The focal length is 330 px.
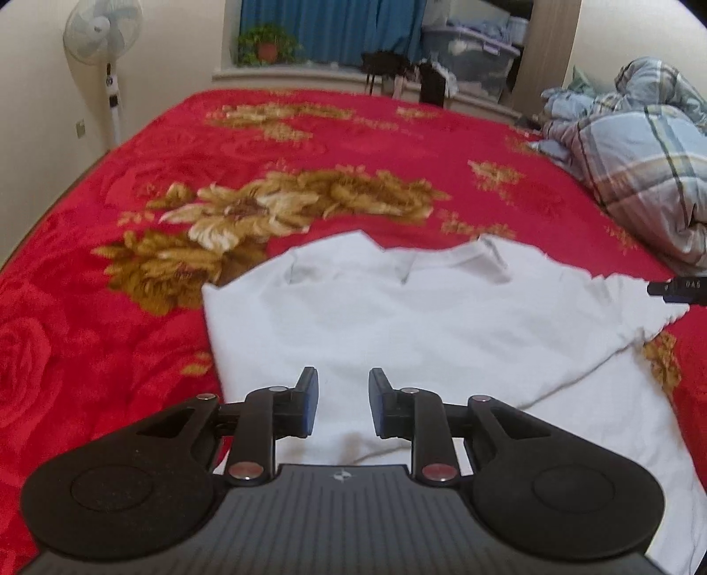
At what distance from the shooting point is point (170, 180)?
0.467m

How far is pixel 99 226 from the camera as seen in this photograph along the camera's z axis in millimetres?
348

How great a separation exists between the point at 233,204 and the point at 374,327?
0.936ft

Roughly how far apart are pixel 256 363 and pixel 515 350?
0.233 m

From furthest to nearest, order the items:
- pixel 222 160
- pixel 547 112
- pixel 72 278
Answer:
pixel 547 112 → pixel 222 160 → pixel 72 278

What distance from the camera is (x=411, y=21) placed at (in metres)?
1.825

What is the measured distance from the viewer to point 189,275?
0.312m

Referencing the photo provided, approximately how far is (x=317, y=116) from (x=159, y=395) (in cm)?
89.3

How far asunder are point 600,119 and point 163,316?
129.2 cm

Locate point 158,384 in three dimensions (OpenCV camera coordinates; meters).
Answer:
(-0.142, 0.068, 0.216)

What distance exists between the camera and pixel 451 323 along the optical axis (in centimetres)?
29.6

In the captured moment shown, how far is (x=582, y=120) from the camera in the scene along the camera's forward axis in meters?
0.836

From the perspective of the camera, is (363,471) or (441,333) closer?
(363,471)

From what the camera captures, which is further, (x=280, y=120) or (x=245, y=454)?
(x=280, y=120)

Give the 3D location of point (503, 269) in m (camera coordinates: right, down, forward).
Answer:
(0.187, -0.031, 0.357)

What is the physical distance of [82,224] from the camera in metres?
0.351

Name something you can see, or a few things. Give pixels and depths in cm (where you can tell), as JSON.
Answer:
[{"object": "standing fan", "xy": [103, 39]}, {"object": "crumpled plaid quilt", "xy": [640, 154]}, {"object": "storage bin", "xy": [473, 53], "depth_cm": 157.1}, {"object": "white long-sleeved shirt", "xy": [420, 317], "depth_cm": 29.3}, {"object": "red flowered bedspread", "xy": [177, 167], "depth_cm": 50.7}, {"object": "potted plant", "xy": [265, 44], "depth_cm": 162.5}]

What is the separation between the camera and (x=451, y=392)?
0.229m
